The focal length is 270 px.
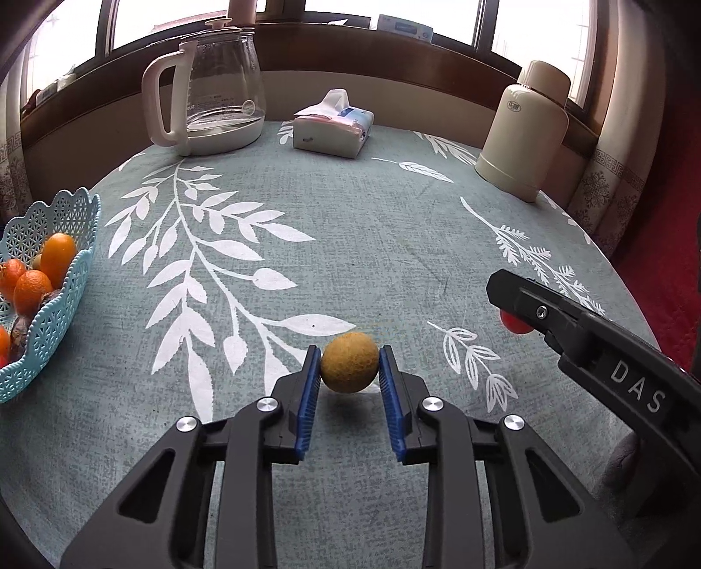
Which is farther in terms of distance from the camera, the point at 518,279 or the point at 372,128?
the point at 372,128

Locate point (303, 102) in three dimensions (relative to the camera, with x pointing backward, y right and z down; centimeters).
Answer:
(-46.8, -9.4, -39.1)

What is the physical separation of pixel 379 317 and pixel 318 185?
0.528 feet

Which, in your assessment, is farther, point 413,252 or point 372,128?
point 372,128

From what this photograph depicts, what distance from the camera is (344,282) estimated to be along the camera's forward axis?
0.18 m

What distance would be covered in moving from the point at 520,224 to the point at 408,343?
0.828ft

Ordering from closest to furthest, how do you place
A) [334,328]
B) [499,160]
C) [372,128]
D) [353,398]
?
[353,398] → [334,328] → [499,160] → [372,128]

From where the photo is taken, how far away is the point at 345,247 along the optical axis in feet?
0.67

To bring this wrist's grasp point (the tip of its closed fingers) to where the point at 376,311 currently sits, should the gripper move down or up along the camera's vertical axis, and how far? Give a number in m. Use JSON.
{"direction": "up", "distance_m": 0.020}

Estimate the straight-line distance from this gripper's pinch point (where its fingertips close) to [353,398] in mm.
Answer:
22

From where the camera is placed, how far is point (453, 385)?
0.14 metres

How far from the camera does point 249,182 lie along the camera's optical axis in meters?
0.25

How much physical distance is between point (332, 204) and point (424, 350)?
155mm

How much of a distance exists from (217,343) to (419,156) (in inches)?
15.48

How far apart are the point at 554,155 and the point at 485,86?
0.32 m

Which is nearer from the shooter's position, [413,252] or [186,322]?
[186,322]

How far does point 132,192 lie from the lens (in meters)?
0.22

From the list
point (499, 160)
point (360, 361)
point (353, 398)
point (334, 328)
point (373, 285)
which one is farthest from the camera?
point (499, 160)

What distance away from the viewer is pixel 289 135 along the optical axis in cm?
37.1

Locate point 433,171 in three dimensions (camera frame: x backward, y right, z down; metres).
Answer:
(-0.337, 0.120, -0.161)

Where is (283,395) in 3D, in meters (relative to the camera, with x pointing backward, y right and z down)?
(-0.086, -0.022, 0.037)

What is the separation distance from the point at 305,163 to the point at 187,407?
278mm

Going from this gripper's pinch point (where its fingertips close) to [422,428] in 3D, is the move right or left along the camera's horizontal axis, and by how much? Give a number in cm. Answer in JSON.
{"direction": "right", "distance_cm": 2.2}

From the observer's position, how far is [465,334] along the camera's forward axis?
165mm

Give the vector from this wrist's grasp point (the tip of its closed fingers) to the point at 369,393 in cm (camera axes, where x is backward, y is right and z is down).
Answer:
(-0.2, 1.1, 2.0)

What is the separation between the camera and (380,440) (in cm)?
11.6

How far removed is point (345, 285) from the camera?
18.0 centimetres
